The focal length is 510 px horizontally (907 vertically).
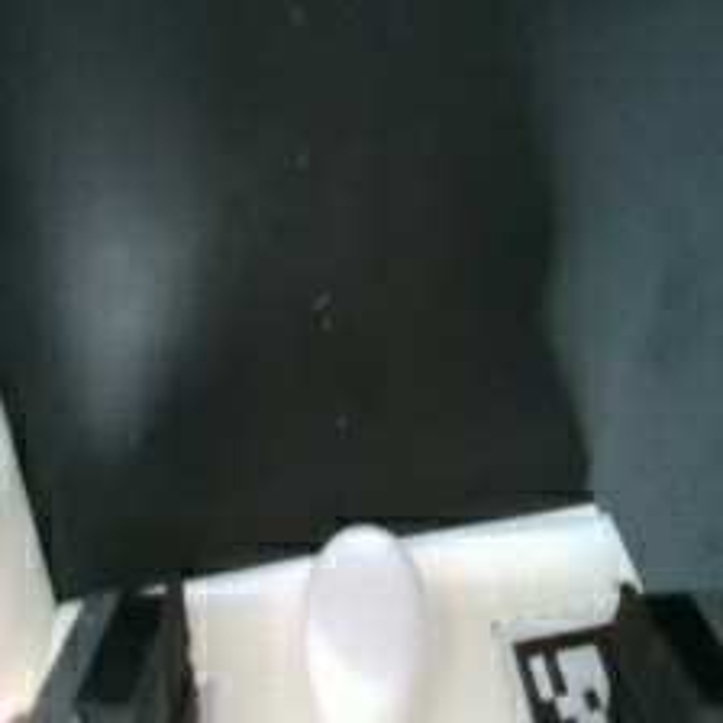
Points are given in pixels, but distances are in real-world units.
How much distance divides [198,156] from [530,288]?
0.196 feet

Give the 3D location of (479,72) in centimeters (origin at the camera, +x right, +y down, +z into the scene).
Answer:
(1.8, -2.5, 8.2)

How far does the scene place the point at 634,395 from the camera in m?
0.106

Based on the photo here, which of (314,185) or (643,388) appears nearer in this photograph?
(314,185)

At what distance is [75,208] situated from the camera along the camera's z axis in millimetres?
79

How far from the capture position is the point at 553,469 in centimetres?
10.9

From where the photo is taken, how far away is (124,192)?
8.0 cm

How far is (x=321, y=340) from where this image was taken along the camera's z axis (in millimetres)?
92

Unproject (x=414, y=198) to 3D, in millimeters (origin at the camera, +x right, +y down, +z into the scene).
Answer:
(8, -15, 86)

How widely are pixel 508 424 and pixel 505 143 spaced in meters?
0.034

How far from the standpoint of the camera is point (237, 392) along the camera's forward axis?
0.305ft

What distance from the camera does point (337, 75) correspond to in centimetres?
7.9

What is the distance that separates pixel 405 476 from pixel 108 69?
0.066 metres

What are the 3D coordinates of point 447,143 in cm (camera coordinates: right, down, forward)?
(1.3, -2.0, 8.4)

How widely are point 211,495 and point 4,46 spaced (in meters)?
0.053

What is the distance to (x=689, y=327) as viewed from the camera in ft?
0.337

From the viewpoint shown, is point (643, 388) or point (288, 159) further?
point (643, 388)

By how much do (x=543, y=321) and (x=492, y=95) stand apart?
28mm

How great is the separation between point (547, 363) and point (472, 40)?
0.131 ft

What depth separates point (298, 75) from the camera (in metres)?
0.078
